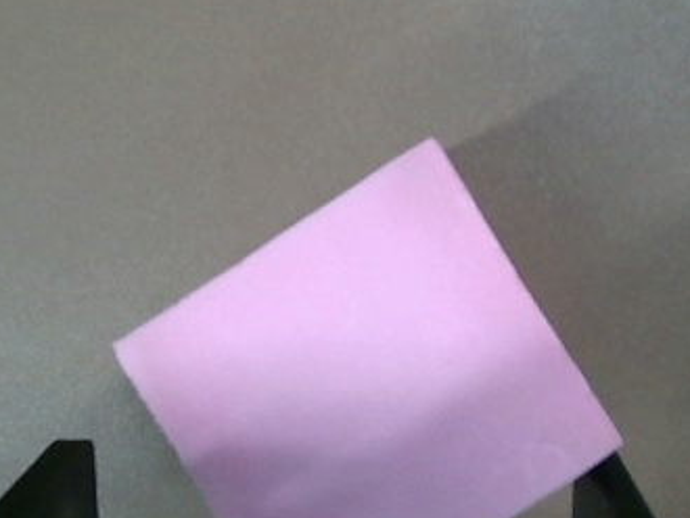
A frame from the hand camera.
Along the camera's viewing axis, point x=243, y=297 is 13.4 cm out.
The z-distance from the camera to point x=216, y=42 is 19.1 cm.
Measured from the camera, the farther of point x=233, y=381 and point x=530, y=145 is point x=530, y=145.
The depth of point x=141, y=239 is 19.6 cm.
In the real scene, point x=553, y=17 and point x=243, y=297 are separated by 10.4 cm, point to point.
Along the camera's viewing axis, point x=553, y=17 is 18.5 cm out.
